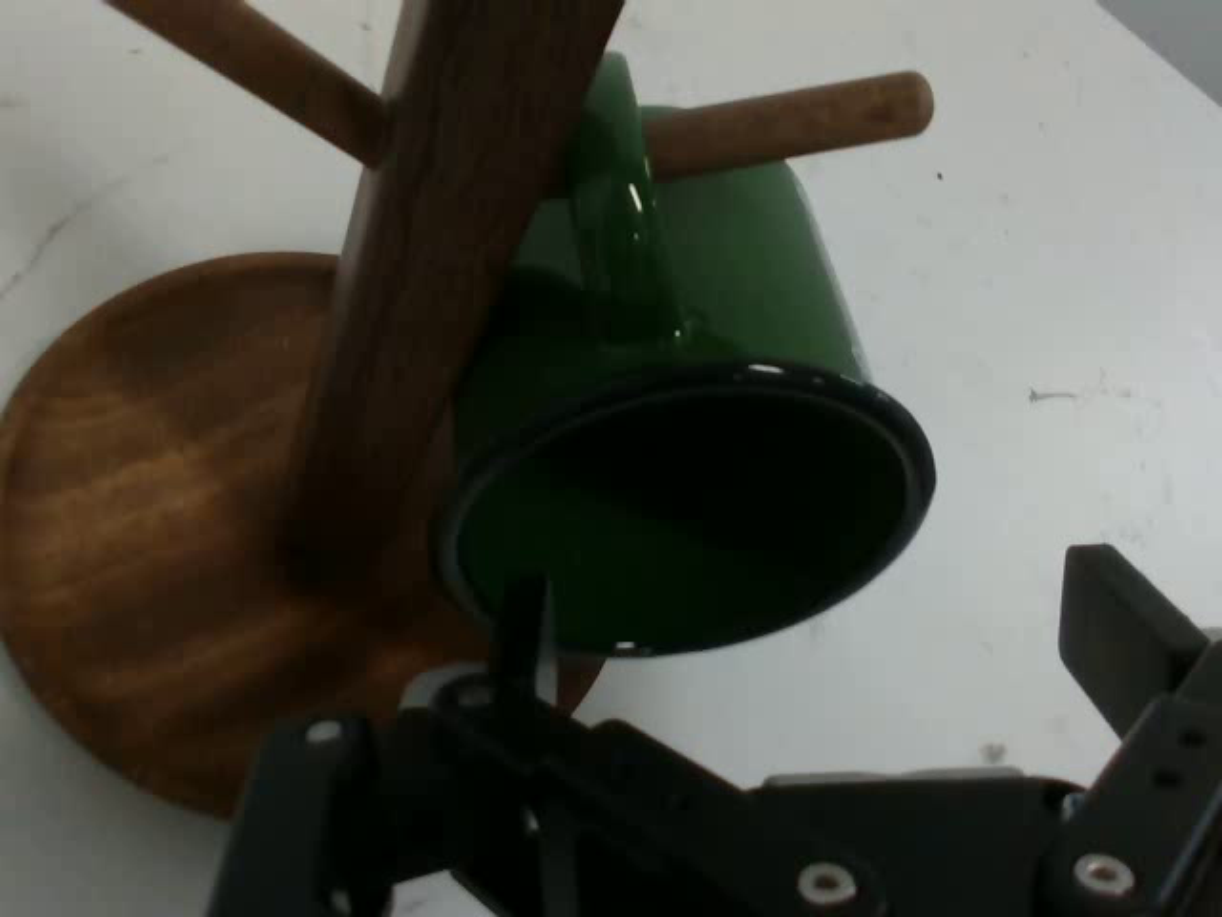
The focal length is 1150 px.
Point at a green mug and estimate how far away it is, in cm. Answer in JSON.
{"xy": [680, 447], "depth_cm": 26.5}
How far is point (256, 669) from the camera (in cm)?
25.4
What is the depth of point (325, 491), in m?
0.248
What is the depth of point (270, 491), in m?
0.277
